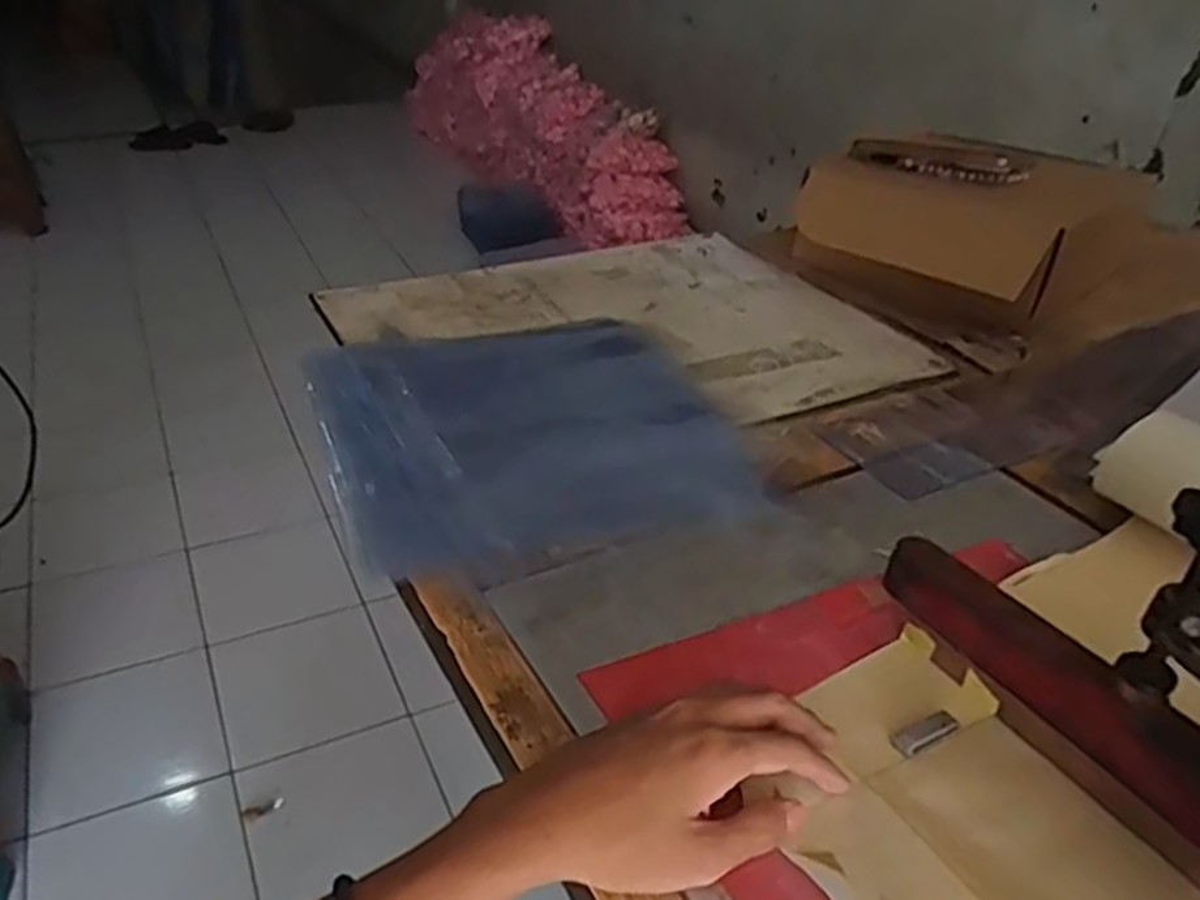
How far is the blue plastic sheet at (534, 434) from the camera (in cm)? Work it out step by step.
Opposite edges: (337, 504), (726, 417)
Physical span ≈ 30.1 cm
Span in pixels = √((726 − 337)² + (504 − 417)²) = 399 px
Focal length ≈ 900 px
Depth = focal length × physical span ÷ span in pixels = 900 × 30.1 ÷ 399 = 67.9 cm
